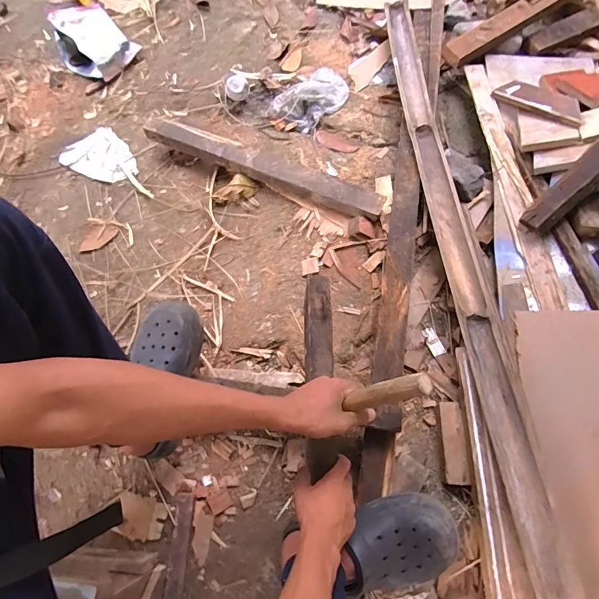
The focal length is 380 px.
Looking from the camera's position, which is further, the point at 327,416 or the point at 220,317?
the point at 220,317

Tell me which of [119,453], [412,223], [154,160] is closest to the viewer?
[119,453]

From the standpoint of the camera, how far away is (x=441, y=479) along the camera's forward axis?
0.712m

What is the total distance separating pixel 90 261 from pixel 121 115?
0.479m

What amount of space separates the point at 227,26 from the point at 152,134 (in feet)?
2.012

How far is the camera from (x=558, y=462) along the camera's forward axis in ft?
2.063

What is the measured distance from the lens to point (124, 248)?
928 millimetres

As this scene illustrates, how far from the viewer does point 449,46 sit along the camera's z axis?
1.048m

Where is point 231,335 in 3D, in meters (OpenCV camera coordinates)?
(-0.150, 0.078, 0.840)

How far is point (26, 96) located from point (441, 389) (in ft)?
4.621

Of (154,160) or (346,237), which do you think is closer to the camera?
(346,237)

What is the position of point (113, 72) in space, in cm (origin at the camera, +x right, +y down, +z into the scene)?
(-56.3, -68.6, 115.2)

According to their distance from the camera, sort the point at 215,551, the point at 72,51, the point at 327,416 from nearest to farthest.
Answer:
the point at 327,416
the point at 215,551
the point at 72,51

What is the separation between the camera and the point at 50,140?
1076 millimetres

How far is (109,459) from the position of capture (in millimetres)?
763

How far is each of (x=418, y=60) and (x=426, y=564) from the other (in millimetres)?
1156

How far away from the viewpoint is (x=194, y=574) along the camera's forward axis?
67.3 centimetres

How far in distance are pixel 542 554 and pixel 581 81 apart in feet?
3.488

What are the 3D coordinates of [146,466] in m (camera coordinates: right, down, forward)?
(-0.304, 0.333, 0.761)

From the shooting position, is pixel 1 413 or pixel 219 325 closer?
pixel 1 413

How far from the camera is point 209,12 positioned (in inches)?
50.75

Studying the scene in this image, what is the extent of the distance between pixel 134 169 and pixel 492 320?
0.958 m

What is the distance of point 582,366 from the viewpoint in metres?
0.683
